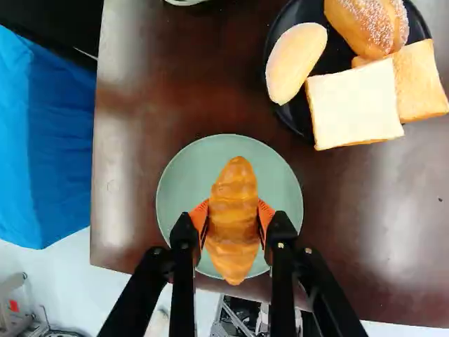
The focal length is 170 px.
**For the oval roll at [296, 62], is its width over 26 millimeters? Return a boolean.**
True

**Between the dining table at [134, 175] and the sugar-topped bun at [361, 27], which is further from where the shot was taken?**
dining table

**Distance from the croissant at [235, 187] to the black plate at [293, 119]? In mm, please.**
183

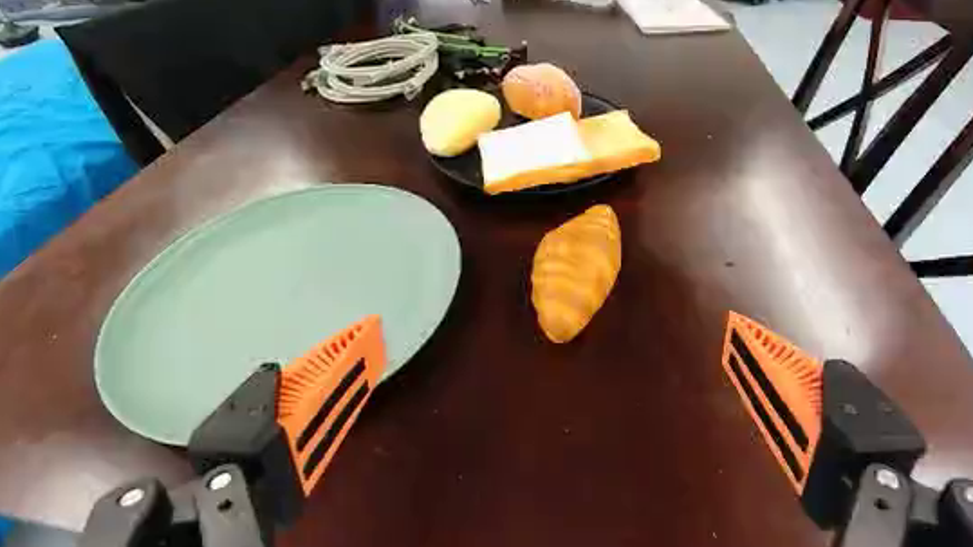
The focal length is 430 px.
**Between the black plate at [452, 168] and the dark wooden table at [551, 486], which is further from where the shot was taken?**
black plate

**Distance from the dark wooden table at [551, 486] to the black plate at [452, 168]? In mm, please.**
332

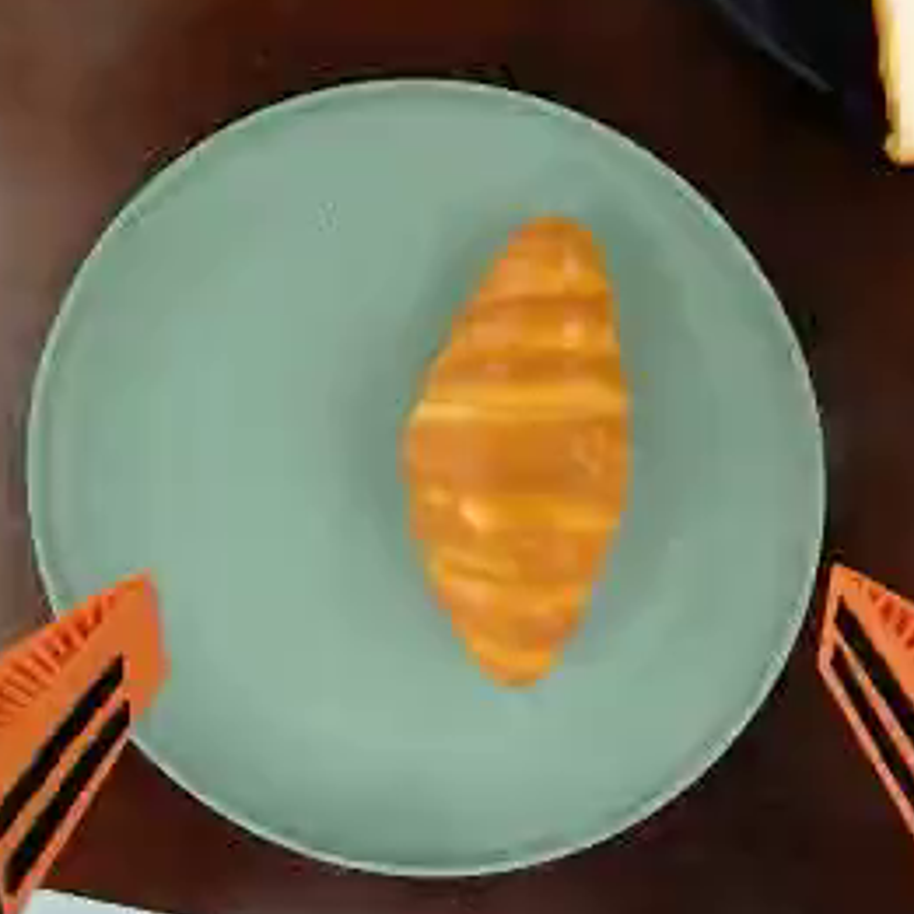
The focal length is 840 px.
**Between the green plate at [176, 372] and the croissant at [520, 453], which is further from where the shot was taken?**
green plate

**Distance from the croissant at [520, 453] to the green plate at [176, 372]? In mm, please.**
127

